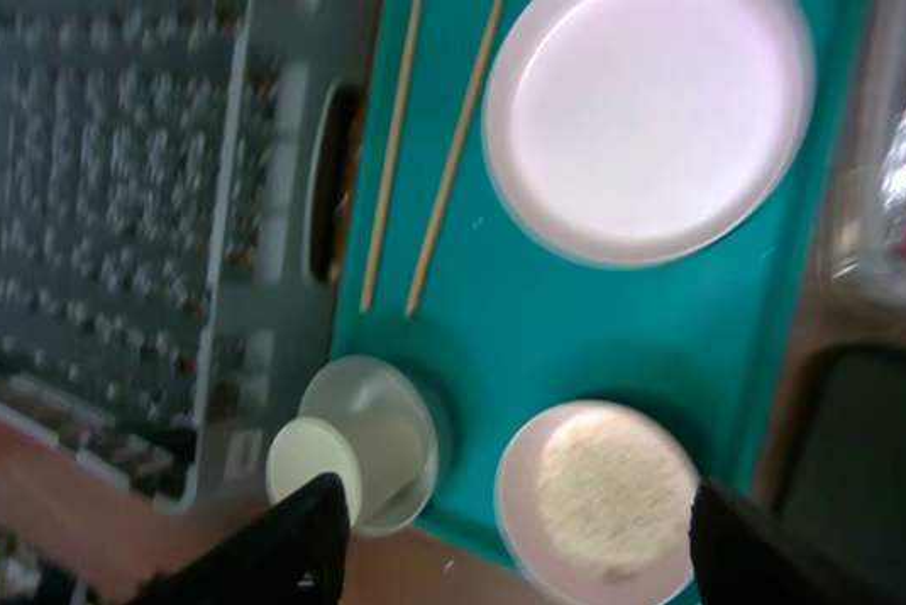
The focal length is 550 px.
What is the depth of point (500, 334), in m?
0.379
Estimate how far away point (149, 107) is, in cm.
50.5
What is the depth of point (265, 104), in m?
0.364
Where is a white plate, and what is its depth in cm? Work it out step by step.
Position in the image: (647, 99)
Opposite edges: (483, 133), (801, 133)
Size in the image = 801 − 483 = 318 px
Real size ≈ 18.4 cm
Distance from the camera = focal length × real size ÷ size in the image = 550 × 18.4 ÷ 318 = 31.8 cm
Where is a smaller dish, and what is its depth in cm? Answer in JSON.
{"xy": [561, 549], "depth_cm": 34.3}
